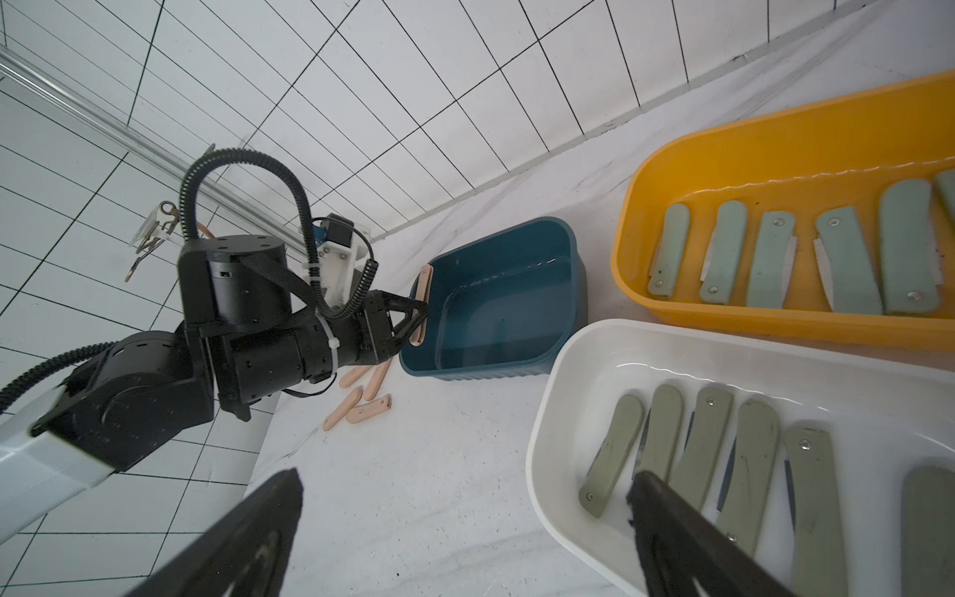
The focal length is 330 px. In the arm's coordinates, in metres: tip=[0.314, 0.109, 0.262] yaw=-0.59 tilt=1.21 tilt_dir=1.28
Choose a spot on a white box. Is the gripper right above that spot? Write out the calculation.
White box: pixel (562, 372)
Spot straight below the gripper: (662, 539)
Offset right in the picture ≈ -0.033 m
Offset up in the picture ≈ 0.112 m
Picture right, in the arm's axes = (cos(yaw), sin(yaw)) = (cos(-0.59), sin(-0.59)) = (0.831, -0.556)
Picture up, in the arm's axes = (-sin(yaw), cos(yaw)) = (0.556, 0.831)
Move = offset right × picture right + offset up × picture up = -0.033 × (0.831, -0.556) + 0.112 × (0.556, 0.831) = (0.035, 0.111) m
New position = tip + move = (0.314, 0.109) + (0.035, 0.111) = (0.349, 0.220) m
Length of the move = √(0.035² + 0.111²) = 0.116 m
Lined up (within 0.02 m)? 0.116 ≥ 0.02, so no
